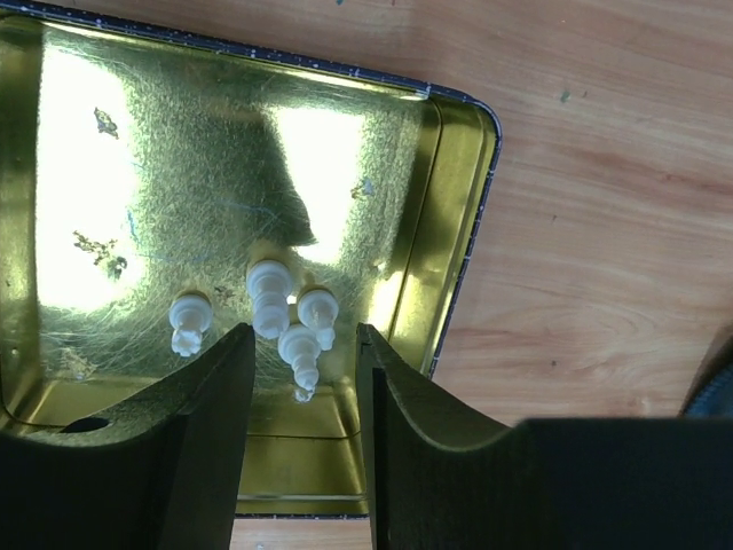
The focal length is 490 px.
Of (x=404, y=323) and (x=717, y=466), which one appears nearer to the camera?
(x=717, y=466)

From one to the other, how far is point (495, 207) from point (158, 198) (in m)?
0.15

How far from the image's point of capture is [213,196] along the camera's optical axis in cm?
19.2

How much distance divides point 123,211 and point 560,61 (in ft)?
0.62

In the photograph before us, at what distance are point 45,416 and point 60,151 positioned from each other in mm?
115

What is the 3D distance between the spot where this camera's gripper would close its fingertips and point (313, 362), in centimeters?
7.2

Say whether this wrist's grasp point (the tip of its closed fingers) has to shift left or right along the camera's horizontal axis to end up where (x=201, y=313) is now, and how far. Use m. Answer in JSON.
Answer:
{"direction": "left", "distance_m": 0.050}

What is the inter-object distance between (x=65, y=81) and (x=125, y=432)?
151 mm

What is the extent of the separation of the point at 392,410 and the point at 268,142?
0.14 meters

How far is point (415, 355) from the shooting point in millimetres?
204

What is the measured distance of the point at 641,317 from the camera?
27.4 cm

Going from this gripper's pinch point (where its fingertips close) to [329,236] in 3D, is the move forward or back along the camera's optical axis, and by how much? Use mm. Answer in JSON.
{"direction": "forward", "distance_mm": 61}

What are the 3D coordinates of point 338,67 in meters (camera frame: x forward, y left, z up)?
(0.139, 0.008, 0.059)

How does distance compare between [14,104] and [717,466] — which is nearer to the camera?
[717,466]

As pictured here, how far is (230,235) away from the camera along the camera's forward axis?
7.85 inches

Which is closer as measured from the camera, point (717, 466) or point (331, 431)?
point (717, 466)

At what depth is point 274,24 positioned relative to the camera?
179mm

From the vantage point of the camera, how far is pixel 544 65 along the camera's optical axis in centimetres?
20.9

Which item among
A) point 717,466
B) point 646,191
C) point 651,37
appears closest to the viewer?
point 717,466

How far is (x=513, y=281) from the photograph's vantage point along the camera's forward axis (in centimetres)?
24.6

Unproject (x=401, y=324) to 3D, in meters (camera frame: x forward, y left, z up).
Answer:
(0.228, -0.015, -0.023)

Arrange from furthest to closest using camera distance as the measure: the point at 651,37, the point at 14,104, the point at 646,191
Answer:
the point at 646,191
the point at 651,37
the point at 14,104

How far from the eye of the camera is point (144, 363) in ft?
0.69

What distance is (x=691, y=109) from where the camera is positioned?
0.765 ft

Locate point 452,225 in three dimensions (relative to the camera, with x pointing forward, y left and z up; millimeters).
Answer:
(184, -31, 18)

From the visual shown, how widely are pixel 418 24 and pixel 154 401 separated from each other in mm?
170

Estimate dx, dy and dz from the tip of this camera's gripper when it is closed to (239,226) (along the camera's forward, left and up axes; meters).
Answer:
(0.051, 0.033, 0.039)
